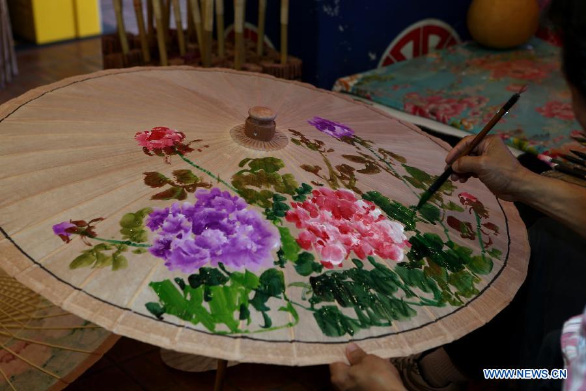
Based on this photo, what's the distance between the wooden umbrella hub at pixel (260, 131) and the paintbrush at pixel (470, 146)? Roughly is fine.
0.3 meters

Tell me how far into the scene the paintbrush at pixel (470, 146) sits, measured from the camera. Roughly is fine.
1.4 meters

